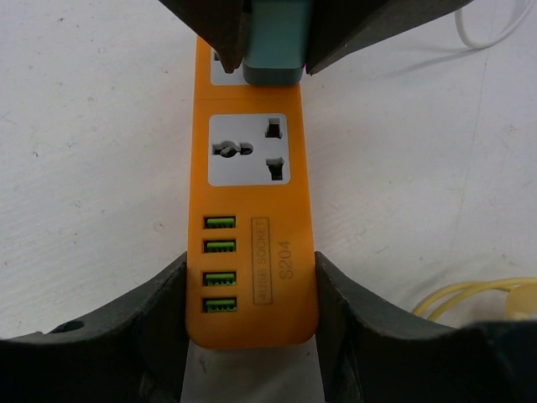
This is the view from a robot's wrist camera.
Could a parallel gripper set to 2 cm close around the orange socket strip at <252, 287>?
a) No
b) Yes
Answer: a
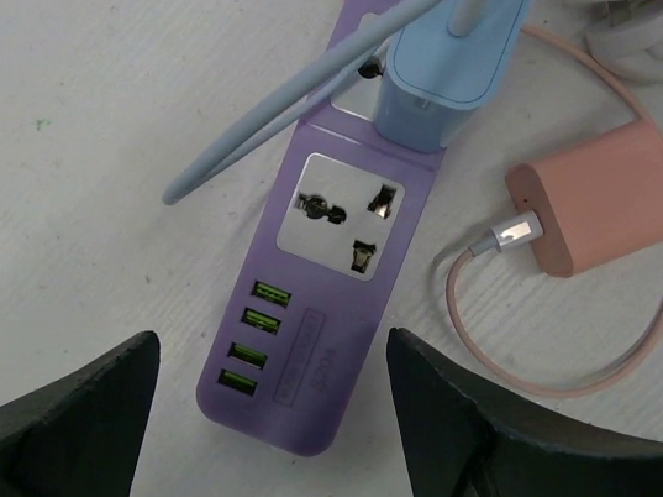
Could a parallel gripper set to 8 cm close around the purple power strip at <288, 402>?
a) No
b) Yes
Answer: b
